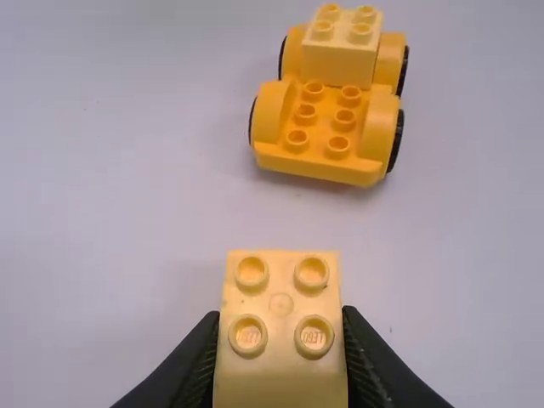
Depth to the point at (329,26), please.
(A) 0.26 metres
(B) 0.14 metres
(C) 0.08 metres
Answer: (B)
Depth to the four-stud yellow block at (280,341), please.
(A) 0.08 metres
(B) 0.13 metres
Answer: (A)
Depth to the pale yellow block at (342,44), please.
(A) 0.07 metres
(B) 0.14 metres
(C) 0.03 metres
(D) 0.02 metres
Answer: (B)
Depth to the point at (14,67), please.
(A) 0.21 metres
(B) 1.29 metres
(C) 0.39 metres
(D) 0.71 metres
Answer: (A)
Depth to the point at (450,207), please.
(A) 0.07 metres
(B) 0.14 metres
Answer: (B)
